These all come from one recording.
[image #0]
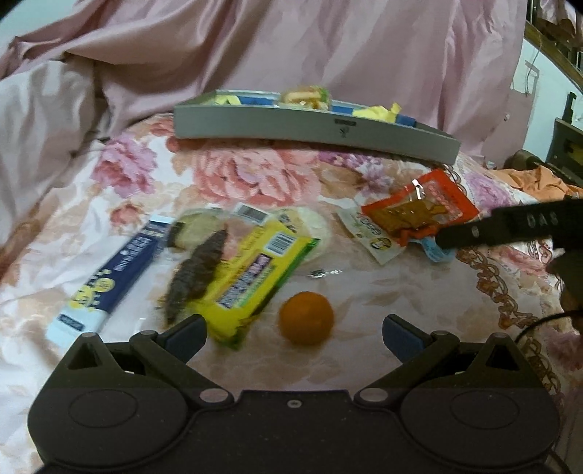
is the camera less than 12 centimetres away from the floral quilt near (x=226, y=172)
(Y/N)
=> N
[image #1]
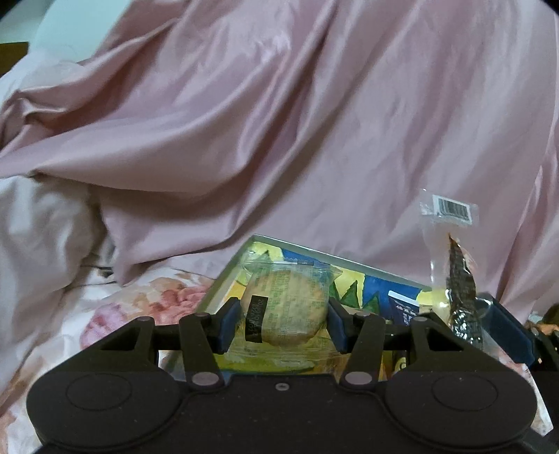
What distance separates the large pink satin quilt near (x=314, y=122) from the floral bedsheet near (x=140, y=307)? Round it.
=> About 29 centimetres, straight-line.
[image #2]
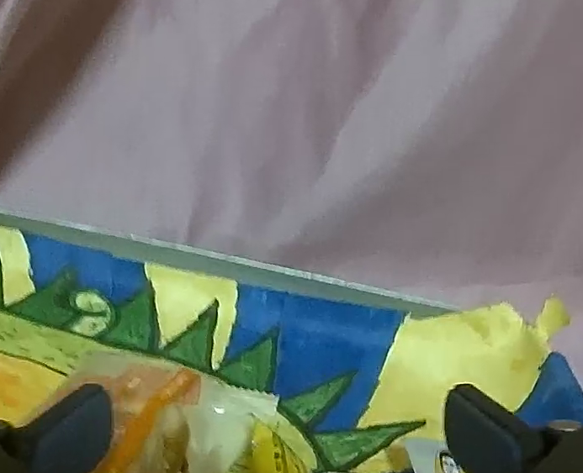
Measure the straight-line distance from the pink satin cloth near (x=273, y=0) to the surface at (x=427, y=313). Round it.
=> It's about 22 centimetres.
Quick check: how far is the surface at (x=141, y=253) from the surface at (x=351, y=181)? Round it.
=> Roughly 14 centimetres in a straight line.
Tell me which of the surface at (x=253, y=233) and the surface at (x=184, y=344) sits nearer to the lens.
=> The nearer one is the surface at (x=184, y=344).
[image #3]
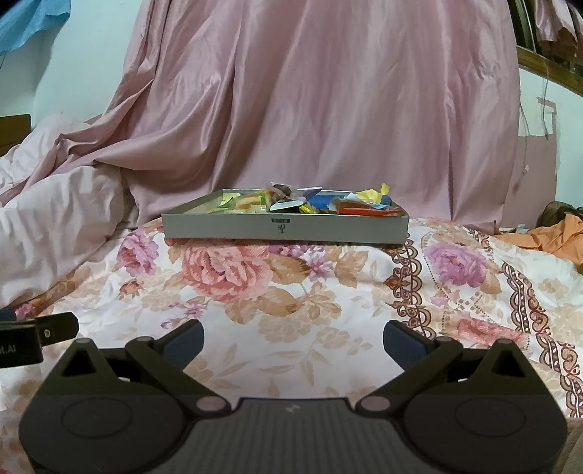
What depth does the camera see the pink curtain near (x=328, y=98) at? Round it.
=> Around 59 centimetres.
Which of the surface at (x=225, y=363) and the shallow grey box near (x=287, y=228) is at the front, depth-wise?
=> Should be the surface at (x=225, y=363).
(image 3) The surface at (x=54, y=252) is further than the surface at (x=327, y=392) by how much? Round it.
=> Roughly 11 centimetres farther from the camera.
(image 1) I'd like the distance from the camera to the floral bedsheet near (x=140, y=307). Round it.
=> That's 23 centimetres.
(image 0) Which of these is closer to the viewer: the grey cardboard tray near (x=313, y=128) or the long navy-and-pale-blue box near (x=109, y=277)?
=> The long navy-and-pale-blue box is closer to the camera.
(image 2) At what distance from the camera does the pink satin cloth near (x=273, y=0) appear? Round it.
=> Maybe 38 centimetres.
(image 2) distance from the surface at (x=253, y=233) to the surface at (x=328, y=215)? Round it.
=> Just about 5 centimetres.
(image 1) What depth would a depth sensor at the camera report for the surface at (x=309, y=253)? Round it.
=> Estimated at 36 centimetres.
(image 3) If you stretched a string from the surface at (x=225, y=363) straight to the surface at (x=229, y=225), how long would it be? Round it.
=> Just about 18 centimetres.
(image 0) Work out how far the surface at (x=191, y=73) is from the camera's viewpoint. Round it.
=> Around 39 centimetres.
